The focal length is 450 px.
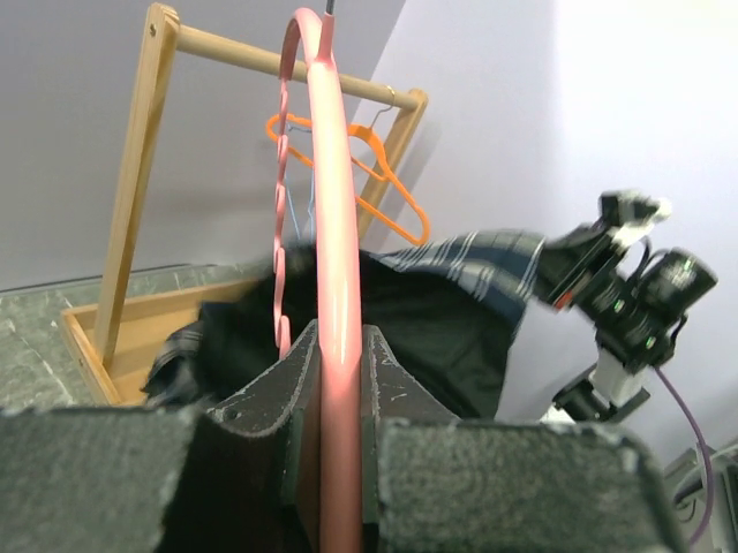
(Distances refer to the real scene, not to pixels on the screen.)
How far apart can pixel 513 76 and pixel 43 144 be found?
2.734 feet

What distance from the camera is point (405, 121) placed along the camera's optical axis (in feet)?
2.944

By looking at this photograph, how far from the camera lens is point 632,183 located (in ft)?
2.535

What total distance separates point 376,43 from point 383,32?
0.026 meters

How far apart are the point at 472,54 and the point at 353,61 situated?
0.866 ft

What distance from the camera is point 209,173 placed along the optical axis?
974 mm

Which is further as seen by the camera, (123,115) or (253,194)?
(253,194)

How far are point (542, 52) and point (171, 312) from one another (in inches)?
34.77

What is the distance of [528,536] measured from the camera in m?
0.029

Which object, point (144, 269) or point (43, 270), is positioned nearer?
point (43, 270)

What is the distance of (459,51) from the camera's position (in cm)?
92.1

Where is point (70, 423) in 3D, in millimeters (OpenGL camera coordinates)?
(-22, -11, -34)

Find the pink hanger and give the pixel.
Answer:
(323, 173)

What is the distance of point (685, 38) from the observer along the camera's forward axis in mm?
695

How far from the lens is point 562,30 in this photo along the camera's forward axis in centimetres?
79.7

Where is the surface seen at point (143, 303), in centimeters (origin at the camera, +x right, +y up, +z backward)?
(-43.5, -4.7, -87.2)

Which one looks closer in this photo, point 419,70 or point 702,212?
point 702,212

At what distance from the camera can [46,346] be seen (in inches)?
29.86
